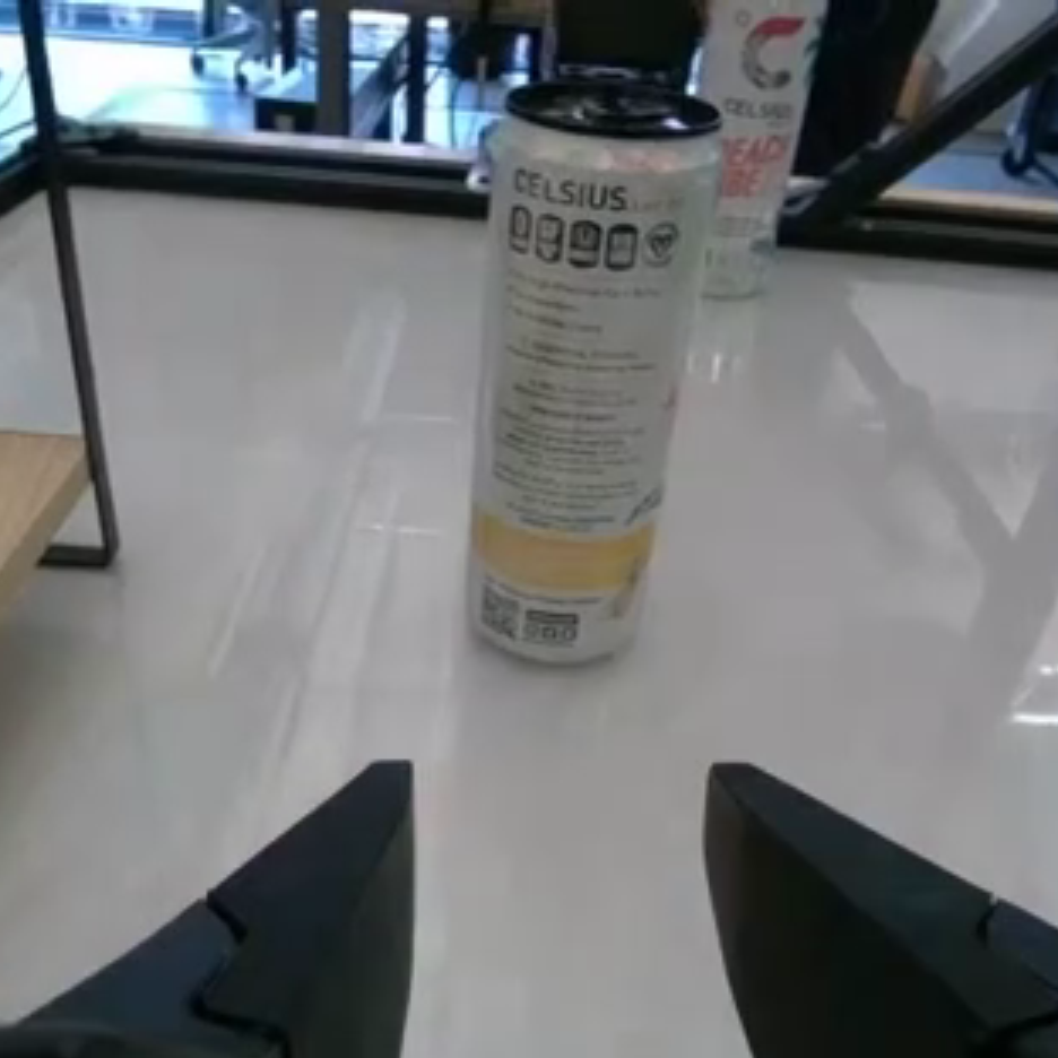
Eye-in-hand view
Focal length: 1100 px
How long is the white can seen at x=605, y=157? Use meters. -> I'd guess 0.160 meters.
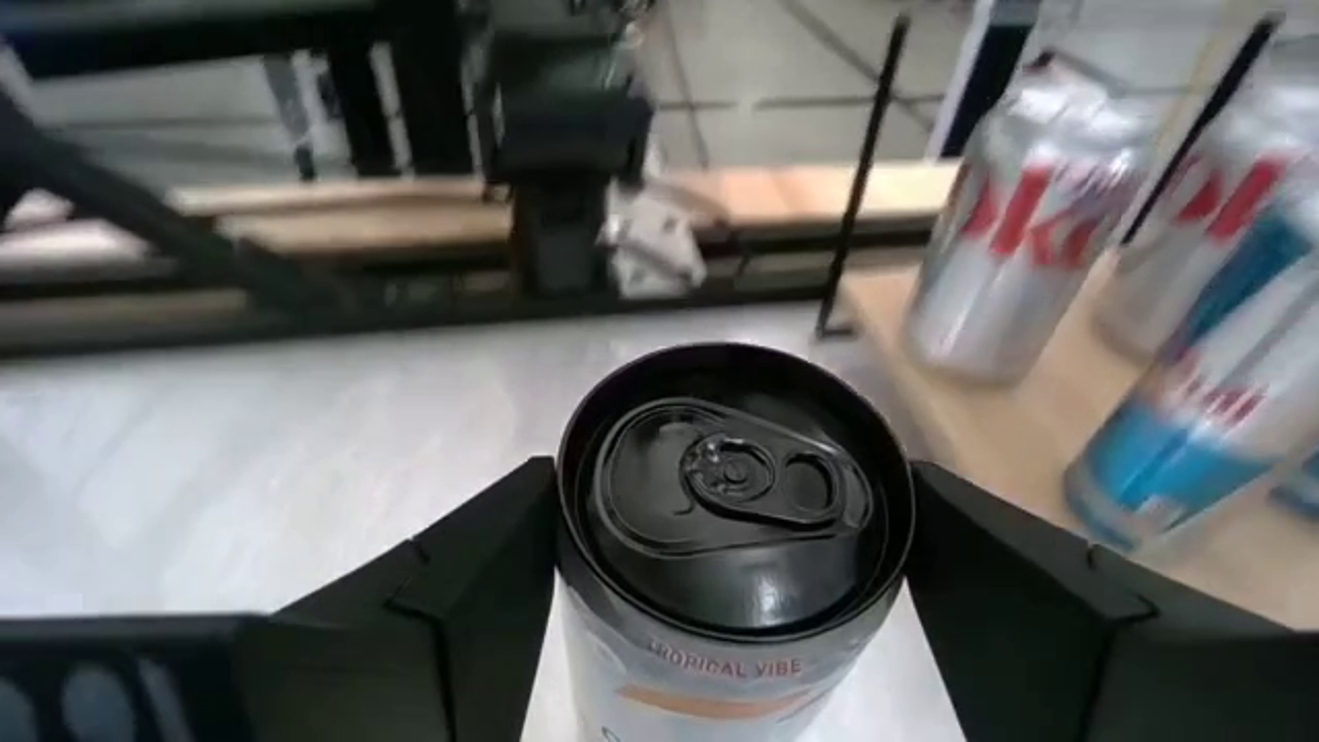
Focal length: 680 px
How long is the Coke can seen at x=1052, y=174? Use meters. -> I'd guess 0.125 meters.
